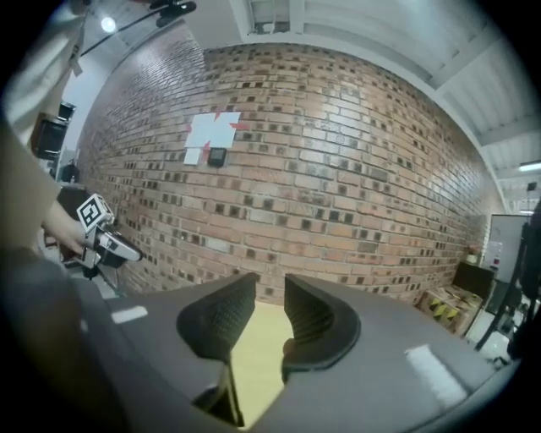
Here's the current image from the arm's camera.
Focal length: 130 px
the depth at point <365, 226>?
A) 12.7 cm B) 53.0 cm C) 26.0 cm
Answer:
B) 53.0 cm
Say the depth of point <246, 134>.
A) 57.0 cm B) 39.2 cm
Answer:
A) 57.0 cm
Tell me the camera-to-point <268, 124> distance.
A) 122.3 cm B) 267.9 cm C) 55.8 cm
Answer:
C) 55.8 cm
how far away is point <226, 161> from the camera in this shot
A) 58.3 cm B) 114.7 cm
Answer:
A) 58.3 cm
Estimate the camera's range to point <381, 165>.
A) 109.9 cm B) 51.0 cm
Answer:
B) 51.0 cm
